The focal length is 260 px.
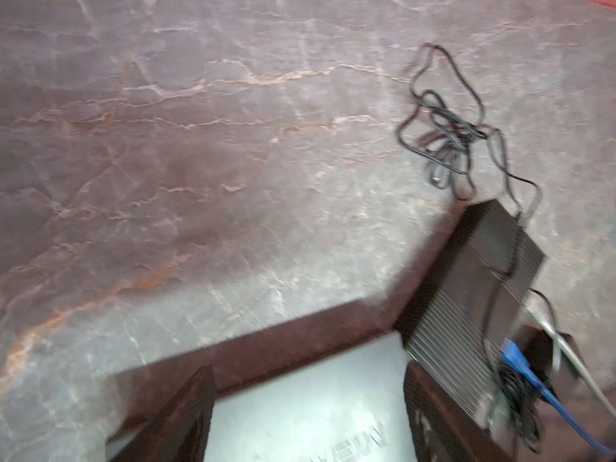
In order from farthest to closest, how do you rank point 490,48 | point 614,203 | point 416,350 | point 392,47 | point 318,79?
point 614,203, point 490,48, point 392,47, point 318,79, point 416,350

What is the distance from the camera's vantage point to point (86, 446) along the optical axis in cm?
13.0

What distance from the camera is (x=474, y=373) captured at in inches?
7.10

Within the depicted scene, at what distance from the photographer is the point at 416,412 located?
8.4cm

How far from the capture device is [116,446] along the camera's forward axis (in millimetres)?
120

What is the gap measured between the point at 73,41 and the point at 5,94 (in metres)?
0.04

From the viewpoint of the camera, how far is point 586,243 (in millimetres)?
297

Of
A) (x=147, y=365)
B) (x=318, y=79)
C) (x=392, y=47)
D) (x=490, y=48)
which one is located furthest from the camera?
(x=490, y=48)

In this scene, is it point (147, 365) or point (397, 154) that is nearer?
point (147, 365)

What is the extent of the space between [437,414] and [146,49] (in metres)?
0.22

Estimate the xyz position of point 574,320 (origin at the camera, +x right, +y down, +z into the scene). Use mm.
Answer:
(283, 88, 275)

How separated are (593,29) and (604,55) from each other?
1.43 inches

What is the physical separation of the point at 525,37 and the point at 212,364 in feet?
1.45

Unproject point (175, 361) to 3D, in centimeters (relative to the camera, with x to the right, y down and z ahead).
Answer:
(-7.4, 6.8, 14.7)

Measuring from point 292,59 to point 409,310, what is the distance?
19.3 centimetres

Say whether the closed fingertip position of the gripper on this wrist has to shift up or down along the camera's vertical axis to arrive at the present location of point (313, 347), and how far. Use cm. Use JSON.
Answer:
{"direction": "down", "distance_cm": 2.2}

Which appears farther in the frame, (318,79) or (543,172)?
(543,172)

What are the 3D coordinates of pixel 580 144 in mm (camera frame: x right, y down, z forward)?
(330, -99, 313)

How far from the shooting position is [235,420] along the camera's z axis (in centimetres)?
13.2

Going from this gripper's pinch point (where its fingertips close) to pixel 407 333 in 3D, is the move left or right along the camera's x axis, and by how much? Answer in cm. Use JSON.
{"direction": "right", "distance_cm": 6.7}

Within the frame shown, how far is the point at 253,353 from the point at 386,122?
0.19 m

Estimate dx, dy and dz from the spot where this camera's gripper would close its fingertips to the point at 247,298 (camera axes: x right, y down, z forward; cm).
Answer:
(-3.7, -1.1, 6.9)

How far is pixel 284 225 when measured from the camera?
0.578 ft

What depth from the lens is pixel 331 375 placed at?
15.2 centimetres

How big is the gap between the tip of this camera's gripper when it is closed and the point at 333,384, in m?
0.07

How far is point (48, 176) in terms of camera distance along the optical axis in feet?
0.45

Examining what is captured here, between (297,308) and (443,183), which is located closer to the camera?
(297,308)
